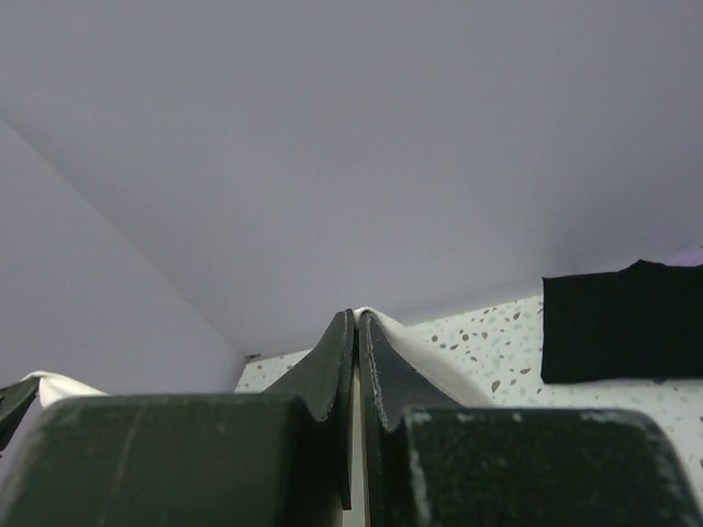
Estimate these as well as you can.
Which is further off, the spot at (672,400) or the spot at (188,255)?
=> The spot at (188,255).
What's the camera depth reading for the spot at (91,323) (cm)? A rough figure will do. Don't use digits.
=> Ninety-two centimetres.
Pick the nearer of the spot at (88,145) and the spot at (655,126).
=> The spot at (655,126).
depth of the spot at (487,240)
[cm] A rough figure will do. Don't use digits.
=> Eighty-five centimetres.
Estimate how far from the lens the spot at (158,200) is. [cm] A rough figure will do. Don't use digits.
=> Ninety-three centimetres.
